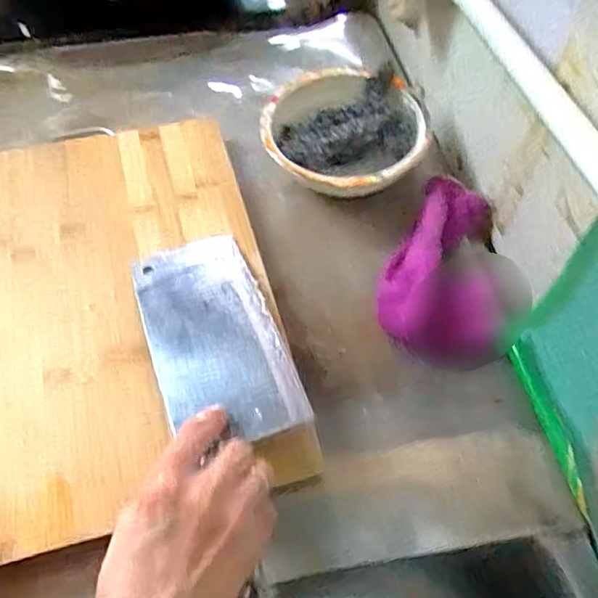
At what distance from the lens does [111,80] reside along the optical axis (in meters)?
0.673

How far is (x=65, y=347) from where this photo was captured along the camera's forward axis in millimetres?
438

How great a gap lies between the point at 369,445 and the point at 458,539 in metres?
0.085

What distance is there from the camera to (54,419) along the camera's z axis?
0.409 metres

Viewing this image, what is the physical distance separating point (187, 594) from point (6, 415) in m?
0.217

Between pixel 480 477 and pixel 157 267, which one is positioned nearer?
pixel 480 477

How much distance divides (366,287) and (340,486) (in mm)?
163

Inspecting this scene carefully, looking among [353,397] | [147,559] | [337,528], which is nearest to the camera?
[147,559]

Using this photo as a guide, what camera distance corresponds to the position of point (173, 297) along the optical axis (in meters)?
0.458

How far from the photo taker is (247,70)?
700mm

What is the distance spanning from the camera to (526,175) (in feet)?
1.453

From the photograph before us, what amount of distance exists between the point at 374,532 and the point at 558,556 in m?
0.123

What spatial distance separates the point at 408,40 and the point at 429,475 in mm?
433

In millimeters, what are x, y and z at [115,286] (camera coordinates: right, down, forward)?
(-151, -10, 470)

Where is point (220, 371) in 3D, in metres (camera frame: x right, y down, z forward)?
(-0.056, 0.053, 0.412)

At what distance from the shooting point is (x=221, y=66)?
682 mm

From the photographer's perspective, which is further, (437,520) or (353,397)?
(353,397)

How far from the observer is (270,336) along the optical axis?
1.399 feet

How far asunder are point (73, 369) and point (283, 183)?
0.248 meters

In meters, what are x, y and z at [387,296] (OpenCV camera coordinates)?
(0.073, -0.002, 0.468)

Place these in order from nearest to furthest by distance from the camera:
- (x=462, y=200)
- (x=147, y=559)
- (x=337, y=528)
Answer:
(x=147, y=559) → (x=337, y=528) → (x=462, y=200)

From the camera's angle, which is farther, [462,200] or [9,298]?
[462,200]

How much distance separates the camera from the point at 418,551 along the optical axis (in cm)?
38.0
